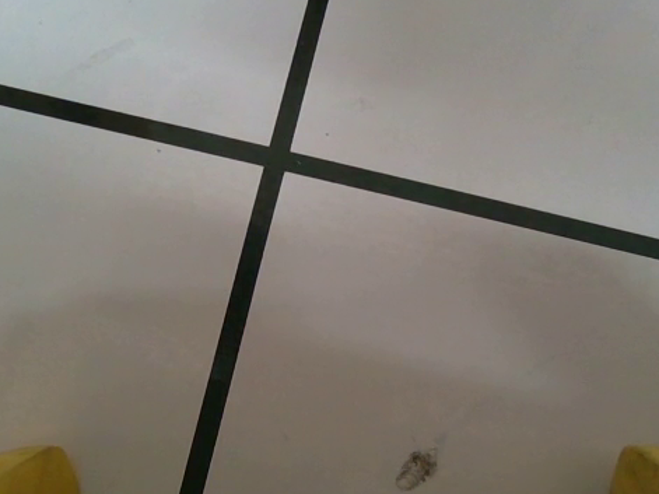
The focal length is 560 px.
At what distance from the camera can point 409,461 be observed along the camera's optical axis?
3.72 inches

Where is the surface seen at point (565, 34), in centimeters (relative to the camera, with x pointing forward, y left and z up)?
(11.2, -4.7, 4.3)

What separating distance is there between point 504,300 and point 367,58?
0.05 m

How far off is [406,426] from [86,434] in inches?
2.19

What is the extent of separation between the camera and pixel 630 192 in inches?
4.16

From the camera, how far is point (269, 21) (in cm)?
11.0

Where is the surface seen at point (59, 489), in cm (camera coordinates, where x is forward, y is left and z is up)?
(8.9, 4.4, -4.0)

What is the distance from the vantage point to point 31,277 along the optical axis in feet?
0.32

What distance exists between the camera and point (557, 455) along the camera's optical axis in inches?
3.76

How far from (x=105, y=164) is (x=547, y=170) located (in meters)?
0.08

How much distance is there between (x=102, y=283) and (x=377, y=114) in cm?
6.0

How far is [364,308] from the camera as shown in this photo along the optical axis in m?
0.10

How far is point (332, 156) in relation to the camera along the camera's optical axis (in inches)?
4.14

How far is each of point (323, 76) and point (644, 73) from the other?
0.06 m

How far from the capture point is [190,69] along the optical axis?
0.353 ft

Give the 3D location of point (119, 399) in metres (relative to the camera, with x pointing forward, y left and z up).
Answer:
(0.095, 0.037, -0.027)

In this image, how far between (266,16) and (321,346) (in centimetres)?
6.5

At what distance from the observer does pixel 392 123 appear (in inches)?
4.20
